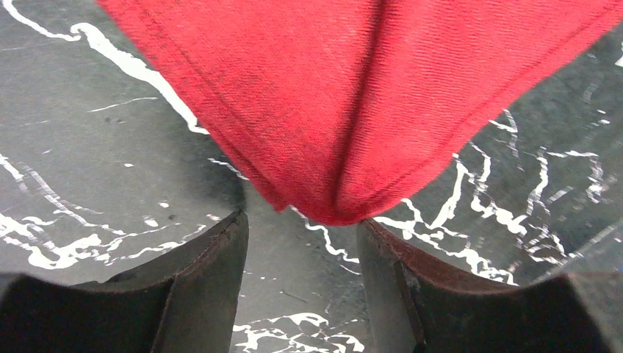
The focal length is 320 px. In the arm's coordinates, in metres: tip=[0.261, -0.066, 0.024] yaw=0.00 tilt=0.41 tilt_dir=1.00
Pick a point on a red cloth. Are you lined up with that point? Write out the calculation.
Red cloth: pixel (340, 91)
Where the gripper would land: (300, 217)
Error right in the picture ≈ 0.017 m
Error up in the picture ≈ 0.057 m
Picture right, in the arm's axes = (cos(yaw), sin(yaw)) = (cos(0.00), sin(0.00)) = (1.000, 0.000)
Picture up, in the arm's axes = (-sin(yaw), cos(yaw)) = (0.000, 1.000)
Move = error right × picture right + error up × picture up = 0.017 × (1.000, 0.000) + 0.057 × (0.000, 1.000) = (0.017, 0.057) m
Target = tip + move = (0.261, -0.066) + (0.017, 0.057) = (0.278, -0.009) m
Length of the move = √(0.017² + 0.057²) = 0.059 m
Lined up (within 0.02 m)? 0.059 ≥ 0.02, so no
